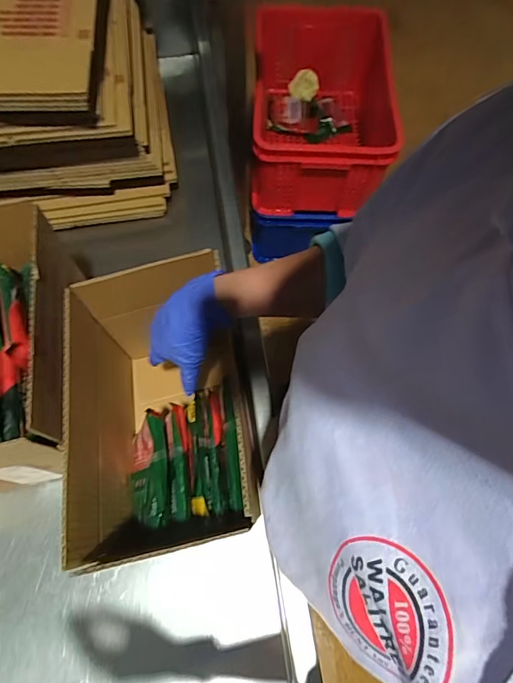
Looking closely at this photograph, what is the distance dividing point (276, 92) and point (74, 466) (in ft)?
4.215

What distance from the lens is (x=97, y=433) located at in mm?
492

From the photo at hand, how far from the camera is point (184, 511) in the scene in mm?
462

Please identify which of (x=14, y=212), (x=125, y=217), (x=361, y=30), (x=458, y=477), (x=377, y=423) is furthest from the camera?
(x=361, y=30)

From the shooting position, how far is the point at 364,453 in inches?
9.67

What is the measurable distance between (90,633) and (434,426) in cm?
55.0

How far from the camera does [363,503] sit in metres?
0.240

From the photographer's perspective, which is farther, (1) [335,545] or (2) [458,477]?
(1) [335,545]

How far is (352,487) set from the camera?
0.811 feet

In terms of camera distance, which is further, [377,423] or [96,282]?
[96,282]

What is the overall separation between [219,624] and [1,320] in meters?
0.471

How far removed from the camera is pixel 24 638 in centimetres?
55.2

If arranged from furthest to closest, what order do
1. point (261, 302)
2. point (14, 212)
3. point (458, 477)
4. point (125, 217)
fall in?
point (125, 217) > point (14, 212) > point (261, 302) > point (458, 477)

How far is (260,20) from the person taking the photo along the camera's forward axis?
1026mm

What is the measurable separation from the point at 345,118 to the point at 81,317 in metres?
1.198

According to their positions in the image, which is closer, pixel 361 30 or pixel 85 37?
pixel 85 37

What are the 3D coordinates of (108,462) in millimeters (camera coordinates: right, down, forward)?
(-167, 136, 497)

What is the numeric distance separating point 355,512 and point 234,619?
42.1cm

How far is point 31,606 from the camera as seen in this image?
56.5 centimetres

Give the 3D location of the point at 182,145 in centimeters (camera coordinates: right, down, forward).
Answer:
(-17.8, -47.0, 105.5)

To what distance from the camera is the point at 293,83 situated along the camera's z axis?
4.391ft

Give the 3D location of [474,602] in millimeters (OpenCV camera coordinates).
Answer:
(93, 112, 188)

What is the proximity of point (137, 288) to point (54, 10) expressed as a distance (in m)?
0.370
